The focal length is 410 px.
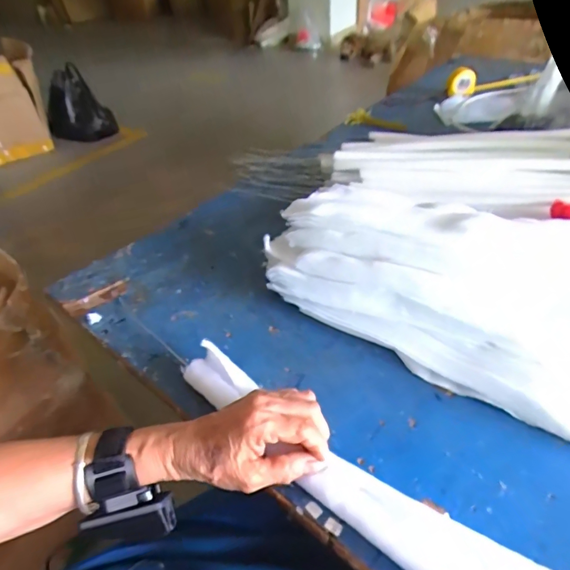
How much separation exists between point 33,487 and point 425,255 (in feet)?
1.19

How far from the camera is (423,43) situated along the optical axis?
1.17 m

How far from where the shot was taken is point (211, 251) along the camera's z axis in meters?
0.57

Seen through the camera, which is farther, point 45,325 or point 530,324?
point 45,325

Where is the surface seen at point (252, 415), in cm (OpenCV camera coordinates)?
(-2.4, 9.5, 30.2)

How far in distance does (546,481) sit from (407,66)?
1.19m

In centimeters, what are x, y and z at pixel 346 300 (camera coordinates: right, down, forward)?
(6.2, 1.6, 41.6)

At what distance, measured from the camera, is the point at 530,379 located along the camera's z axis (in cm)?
35.8

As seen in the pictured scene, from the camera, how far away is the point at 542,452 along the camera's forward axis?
34.2 cm

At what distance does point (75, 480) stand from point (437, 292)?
0.33m

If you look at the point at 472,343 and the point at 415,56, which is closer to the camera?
the point at 472,343

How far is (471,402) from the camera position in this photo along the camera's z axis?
0.38m

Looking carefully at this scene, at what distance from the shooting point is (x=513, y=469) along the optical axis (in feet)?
1.09

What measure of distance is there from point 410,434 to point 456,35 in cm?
119.4

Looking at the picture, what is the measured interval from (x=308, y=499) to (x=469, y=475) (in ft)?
0.42

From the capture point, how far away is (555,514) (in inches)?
12.10

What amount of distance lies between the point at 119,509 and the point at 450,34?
4.380 ft

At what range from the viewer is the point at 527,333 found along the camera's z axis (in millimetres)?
354

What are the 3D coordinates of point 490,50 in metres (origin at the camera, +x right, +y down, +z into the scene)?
(0.548, -0.627, 1.104)

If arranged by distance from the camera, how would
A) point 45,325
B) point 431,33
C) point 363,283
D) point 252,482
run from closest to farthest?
point 252,482, point 363,283, point 45,325, point 431,33

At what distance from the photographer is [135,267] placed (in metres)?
0.57

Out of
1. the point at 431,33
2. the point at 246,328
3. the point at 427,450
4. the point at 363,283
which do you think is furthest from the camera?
the point at 431,33

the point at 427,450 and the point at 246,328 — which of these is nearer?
the point at 427,450
